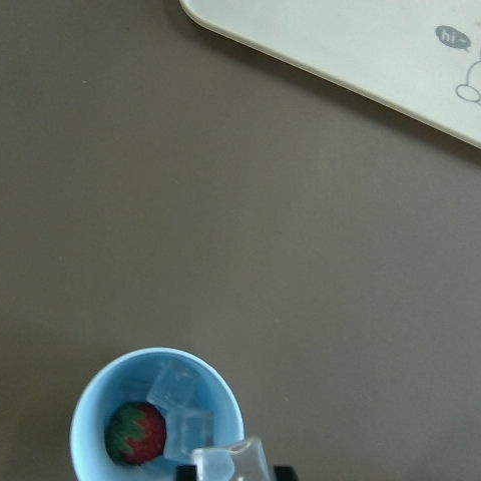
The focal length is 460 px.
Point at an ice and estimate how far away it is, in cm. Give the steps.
Location: (241, 461)
Endpoints: (191, 458), (265, 458)
Span in pixels = 265 - 191 = 74 px
Actual span ≈ 2.4 cm
Distance from the camera = focal length · actual span / span in pixels = 460 · 2.4 / 74 = 14.9 cm
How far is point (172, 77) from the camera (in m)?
0.30
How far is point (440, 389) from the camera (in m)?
0.28
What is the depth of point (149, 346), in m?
0.27
